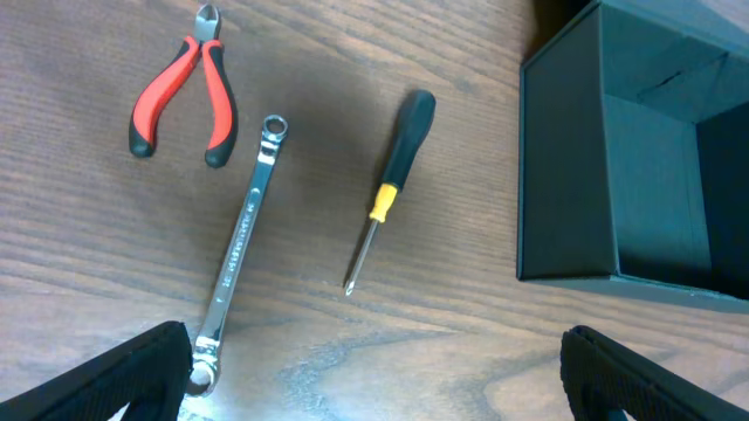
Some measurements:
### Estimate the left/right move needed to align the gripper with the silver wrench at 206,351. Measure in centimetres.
9.1 cm to the left.

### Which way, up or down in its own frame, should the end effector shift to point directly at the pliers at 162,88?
Up.

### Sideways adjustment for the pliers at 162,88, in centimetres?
12.6 cm to the left.

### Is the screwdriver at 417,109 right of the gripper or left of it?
Right.

